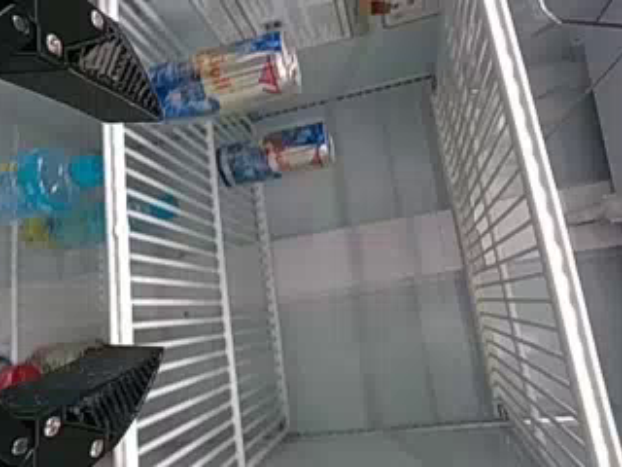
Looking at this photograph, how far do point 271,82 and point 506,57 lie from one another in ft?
0.548

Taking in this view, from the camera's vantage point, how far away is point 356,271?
0.597 metres

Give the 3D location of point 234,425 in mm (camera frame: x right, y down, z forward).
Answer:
(-78, 195, 429)

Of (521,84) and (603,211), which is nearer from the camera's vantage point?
(521,84)

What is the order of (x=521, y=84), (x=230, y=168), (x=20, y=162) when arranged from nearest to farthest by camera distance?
(x=521, y=84), (x=20, y=162), (x=230, y=168)

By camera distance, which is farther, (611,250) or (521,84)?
(611,250)

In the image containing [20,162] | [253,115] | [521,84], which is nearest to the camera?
[521,84]

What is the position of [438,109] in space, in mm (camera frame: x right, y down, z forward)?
(180, -175, 596)

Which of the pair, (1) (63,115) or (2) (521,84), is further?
(1) (63,115)

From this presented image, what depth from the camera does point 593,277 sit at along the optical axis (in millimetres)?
530

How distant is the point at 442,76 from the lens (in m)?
0.532

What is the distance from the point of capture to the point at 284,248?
62.6cm

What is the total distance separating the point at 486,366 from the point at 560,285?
1.122 feet

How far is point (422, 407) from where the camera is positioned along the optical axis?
22.34 inches

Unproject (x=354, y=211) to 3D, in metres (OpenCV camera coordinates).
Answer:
(0.064, -0.033, 0.624)

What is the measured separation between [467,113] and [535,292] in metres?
0.277

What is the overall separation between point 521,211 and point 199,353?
0.483 metres

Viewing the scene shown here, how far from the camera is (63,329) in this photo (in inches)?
24.64

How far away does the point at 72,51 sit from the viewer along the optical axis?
12.5 centimetres

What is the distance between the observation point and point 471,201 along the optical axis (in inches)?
20.00

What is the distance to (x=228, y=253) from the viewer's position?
0.641 m

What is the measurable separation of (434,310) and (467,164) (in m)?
0.209

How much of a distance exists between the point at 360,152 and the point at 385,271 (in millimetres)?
183
